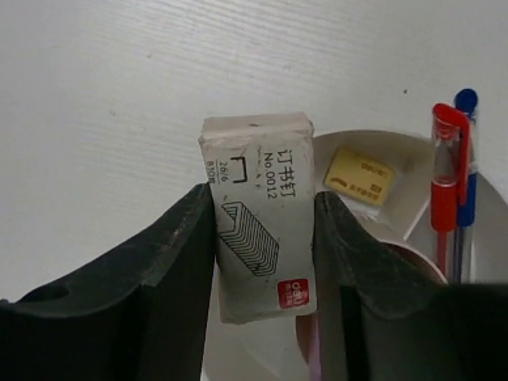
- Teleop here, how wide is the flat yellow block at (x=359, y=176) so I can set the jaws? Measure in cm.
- 2.3 centimeters.
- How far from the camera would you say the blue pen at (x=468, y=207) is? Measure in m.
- 0.201 meters.
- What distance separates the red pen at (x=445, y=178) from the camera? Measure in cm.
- 18.9 centimeters.
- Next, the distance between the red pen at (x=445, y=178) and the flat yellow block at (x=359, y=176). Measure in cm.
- 8.8 centimeters.
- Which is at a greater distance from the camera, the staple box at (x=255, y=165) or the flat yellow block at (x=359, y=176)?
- The flat yellow block.
